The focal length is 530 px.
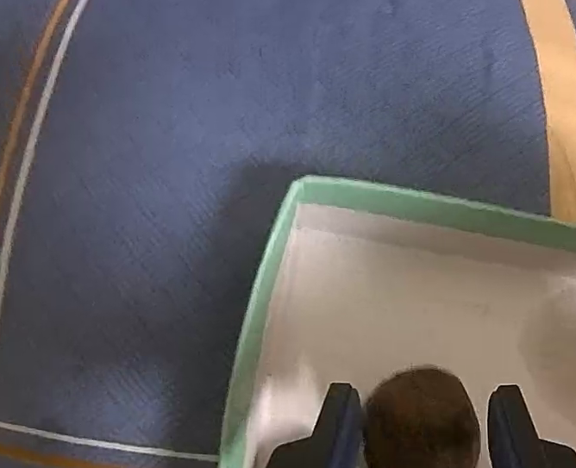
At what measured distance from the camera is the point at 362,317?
157 millimetres

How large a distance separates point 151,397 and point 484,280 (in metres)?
0.11

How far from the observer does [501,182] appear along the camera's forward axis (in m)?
0.17

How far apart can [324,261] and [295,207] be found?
1.01 inches

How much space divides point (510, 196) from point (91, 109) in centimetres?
15.3

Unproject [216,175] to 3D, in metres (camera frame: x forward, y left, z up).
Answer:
(0.172, 0.024, 0.019)

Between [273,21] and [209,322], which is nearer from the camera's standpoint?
[209,322]

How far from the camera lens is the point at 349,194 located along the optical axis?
145mm

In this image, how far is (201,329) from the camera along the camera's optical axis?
6.11 inches

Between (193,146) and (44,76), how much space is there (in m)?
0.07

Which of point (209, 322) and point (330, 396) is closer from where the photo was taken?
point (330, 396)

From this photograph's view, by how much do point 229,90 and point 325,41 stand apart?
4.2cm

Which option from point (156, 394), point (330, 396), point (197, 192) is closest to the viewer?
point (330, 396)

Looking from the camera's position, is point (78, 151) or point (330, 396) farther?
point (78, 151)

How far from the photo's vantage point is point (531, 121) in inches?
7.22

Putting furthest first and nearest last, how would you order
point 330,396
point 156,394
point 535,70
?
point 535,70, point 156,394, point 330,396

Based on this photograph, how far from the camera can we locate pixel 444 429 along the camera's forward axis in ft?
0.38

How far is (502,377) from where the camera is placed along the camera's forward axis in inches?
5.95

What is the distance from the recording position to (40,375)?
0.485 ft

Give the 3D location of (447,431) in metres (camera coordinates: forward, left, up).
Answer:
(0.117, -0.037, -0.048)

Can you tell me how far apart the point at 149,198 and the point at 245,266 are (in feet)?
0.13

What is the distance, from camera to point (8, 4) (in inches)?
7.75

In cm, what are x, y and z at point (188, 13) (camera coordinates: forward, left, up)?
(19.6, 4.3, 8.7)
